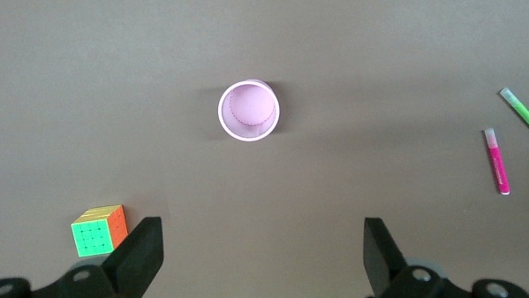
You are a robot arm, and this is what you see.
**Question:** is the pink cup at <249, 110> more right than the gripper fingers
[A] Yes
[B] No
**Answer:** B

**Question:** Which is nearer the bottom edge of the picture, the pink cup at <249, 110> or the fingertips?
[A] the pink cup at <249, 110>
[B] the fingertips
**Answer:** B

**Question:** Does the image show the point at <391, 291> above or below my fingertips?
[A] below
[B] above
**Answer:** A

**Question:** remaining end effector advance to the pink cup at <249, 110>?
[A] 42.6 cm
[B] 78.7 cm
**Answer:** A

